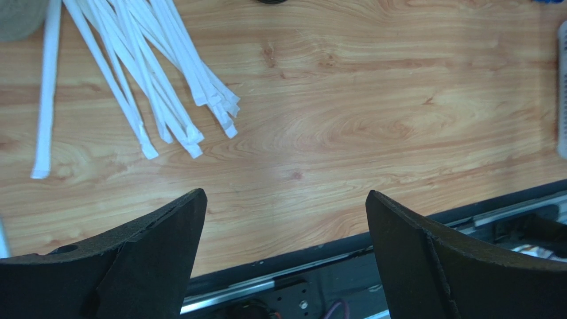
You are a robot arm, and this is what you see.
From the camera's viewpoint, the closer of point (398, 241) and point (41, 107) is point (398, 241).
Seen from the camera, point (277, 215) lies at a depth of 42.1 centimeters.
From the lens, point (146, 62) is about 32.9 centimeters away.
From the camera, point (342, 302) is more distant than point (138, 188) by 12.4 centimeters.
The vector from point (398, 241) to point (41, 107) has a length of 37.5 centimeters.
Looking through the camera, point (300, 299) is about 44.5 centimeters away.
